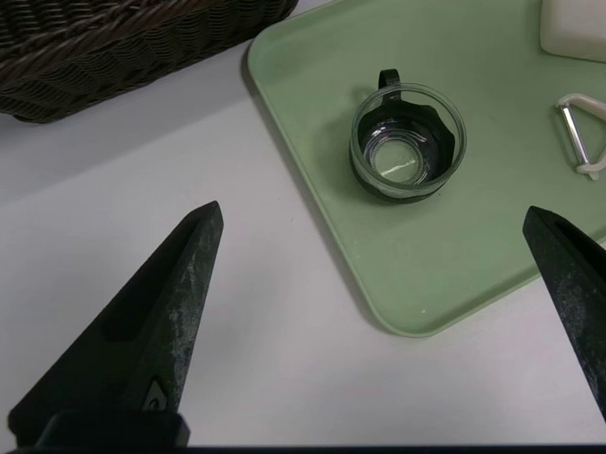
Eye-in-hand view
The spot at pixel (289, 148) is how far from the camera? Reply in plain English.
Its depth is about 12.0 inches.
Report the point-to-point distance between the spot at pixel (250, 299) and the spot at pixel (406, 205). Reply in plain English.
Somewhere around 5.2 inches.
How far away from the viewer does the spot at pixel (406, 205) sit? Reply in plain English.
Close to 11.8 inches.
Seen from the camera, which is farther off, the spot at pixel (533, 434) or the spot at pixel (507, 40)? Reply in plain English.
That would be the spot at pixel (507, 40).
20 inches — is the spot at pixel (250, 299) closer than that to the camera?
Yes
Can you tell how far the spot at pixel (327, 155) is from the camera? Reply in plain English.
It's 12.3 inches away.
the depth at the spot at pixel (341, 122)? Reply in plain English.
I'd say 12.5 inches.
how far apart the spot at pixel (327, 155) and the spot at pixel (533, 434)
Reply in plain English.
Roughly 9.7 inches.
